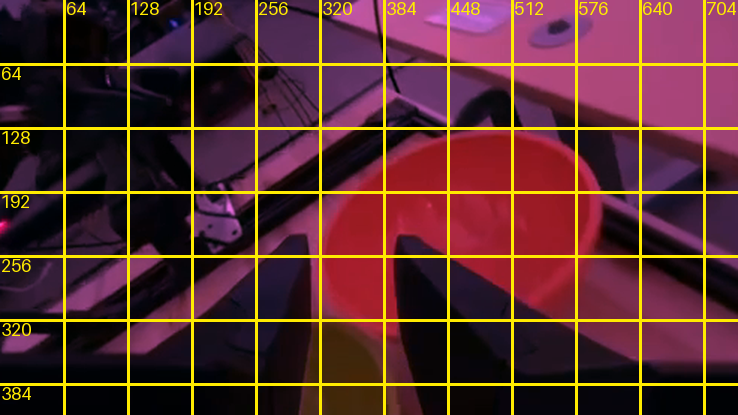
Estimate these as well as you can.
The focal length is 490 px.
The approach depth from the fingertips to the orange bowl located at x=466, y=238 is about 11.6 inches.
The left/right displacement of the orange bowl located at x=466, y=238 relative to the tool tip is 5.4 inches right.
